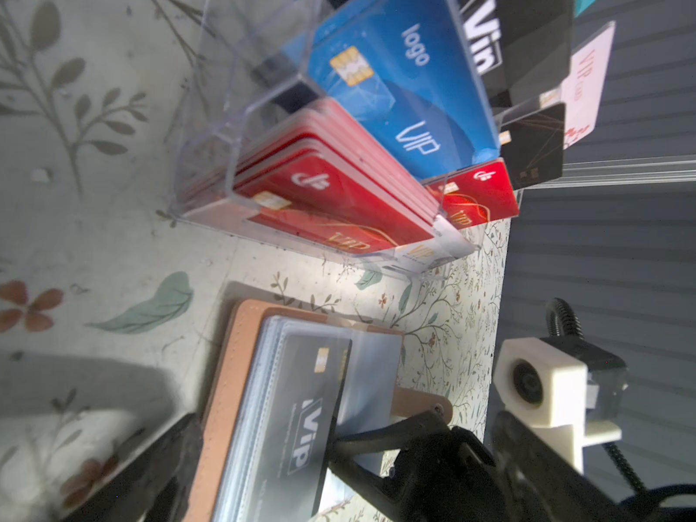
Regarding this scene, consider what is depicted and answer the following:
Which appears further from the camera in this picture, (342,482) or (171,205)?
(342,482)

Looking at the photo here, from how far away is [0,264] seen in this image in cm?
6.6

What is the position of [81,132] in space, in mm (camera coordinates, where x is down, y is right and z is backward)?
(-31, -69, -75)

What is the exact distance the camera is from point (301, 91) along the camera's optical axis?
0.228ft

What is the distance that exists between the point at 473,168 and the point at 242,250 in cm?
11.2

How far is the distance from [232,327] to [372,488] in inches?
5.18

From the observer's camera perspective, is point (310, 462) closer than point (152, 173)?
No

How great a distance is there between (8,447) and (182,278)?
53mm

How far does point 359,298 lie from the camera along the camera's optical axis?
0.622 ft

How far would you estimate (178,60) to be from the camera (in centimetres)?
9.2

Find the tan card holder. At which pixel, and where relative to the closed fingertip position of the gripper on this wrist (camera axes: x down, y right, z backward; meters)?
(225, 384), offset (-0.008, -0.043, -0.014)

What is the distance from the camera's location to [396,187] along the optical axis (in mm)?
101

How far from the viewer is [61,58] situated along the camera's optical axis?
7.1cm

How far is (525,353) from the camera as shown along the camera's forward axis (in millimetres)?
144

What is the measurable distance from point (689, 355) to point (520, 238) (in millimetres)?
338

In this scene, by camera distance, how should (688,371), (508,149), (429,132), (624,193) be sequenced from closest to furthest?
(429,132) → (508,149) → (688,371) → (624,193)

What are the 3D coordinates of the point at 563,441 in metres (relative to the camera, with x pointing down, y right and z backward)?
(0.078, 0.100, -0.136)

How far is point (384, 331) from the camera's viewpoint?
0.207 metres
